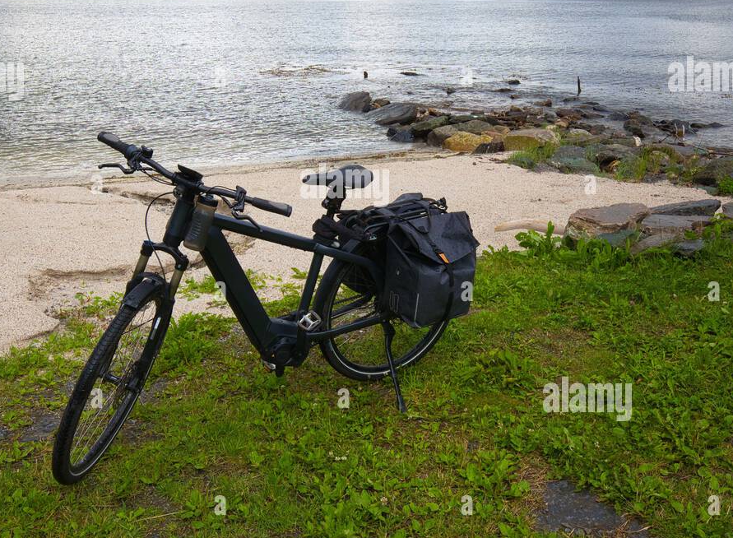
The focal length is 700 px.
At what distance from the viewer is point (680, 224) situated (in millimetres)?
8956

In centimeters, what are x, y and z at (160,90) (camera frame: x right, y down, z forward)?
(-941, -818, 3121)

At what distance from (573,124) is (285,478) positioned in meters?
22.5

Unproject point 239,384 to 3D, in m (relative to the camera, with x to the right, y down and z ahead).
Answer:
(-1.03, 0.93, 5.68)

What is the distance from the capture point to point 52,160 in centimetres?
1729

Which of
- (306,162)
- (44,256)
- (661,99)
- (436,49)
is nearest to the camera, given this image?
(44,256)

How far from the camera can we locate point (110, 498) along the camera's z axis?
4346 millimetres

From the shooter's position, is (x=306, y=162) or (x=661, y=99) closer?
(x=306, y=162)

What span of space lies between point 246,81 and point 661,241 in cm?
2986

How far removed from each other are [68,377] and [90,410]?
1.41 meters

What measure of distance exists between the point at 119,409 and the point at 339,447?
1.51 metres

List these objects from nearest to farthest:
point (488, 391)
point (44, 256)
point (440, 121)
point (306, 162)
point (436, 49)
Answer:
point (488, 391)
point (44, 256)
point (306, 162)
point (440, 121)
point (436, 49)

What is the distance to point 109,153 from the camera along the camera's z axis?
56.2 ft

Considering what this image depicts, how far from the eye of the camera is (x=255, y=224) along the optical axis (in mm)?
4587

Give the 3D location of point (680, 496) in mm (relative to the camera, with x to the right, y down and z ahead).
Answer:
(1917, 1383, 4431)

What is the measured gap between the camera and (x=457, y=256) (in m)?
5.29

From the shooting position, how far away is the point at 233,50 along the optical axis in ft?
176

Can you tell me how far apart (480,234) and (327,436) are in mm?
5523

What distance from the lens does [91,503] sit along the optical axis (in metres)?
4.28

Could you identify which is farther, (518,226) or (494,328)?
(518,226)

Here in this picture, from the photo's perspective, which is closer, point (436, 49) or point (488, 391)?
point (488, 391)

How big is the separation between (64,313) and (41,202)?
17.3 ft

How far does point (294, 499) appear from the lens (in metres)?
4.39
